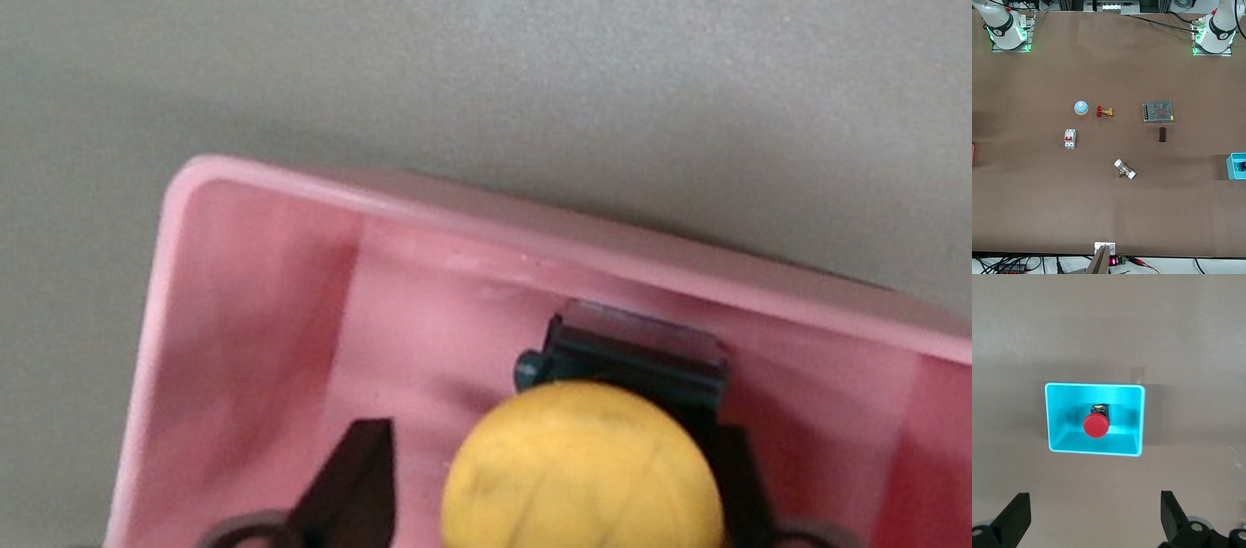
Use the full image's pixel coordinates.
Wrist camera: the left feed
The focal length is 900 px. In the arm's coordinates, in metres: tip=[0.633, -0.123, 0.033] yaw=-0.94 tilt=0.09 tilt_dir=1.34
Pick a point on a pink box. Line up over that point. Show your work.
Pink box: at (264, 282)
Where the gripper would land: (555, 471)
Gap right in the picture ≈ -0.051 m
Gap up in the picture ≈ 0.035 m
Picture right, in the arm's axes = (cos(yaw), sin(yaw)) = (cos(-0.94), sin(-0.94)) = (0.590, -0.808)
Picture up, in the arm's axes = (-sin(yaw), cos(yaw)) = (0.808, 0.590)
Move = gap right · picture right + gap up · picture up = -0.051 · (0.590, -0.808) + 0.035 · (0.808, 0.590) = (-0.002, 0.062) m
Goal = tip + move = (0.633, -0.123) + (-0.002, 0.062) = (0.631, -0.061) m
Length of the move = √((-0.002)² + 0.062²) = 0.062 m
Lined up already (within 0.02 m)? 0.062 ≥ 0.02, so no
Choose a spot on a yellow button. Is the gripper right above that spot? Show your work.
Yellow button: at (581, 526)
Where the gripper would land: (555, 471)
Gap right in the picture ≈ 0.009 m
Gap up in the picture ≈ 0.011 m (as if seen from straight overhead; perspective puts the point's pixel below the landing spot)
Picture right, in the arm's axes = (cos(yaw), sin(yaw)) = (cos(-0.94), sin(-0.94)) = (0.590, -0.808)
Picture up, in the arm's axes = (-sin(yaw), cos(yaw)) = (0.808, 0.590)
Move = gap right · picture right + gap up · picture up = 0.009 · (0.590, -0.808) + 0.011 · (0.808, 0.590) = (0.014, -0.001) m
Goal = tip + move = (0.633, -0.123) + (0.014, -0.001) = (0.647, -0.124) m
Length of the move = √(0.014² + (-0.001)²) = 0.014 m
Lined up (within 0.02 m)? 0.014 < 0.02, so yes
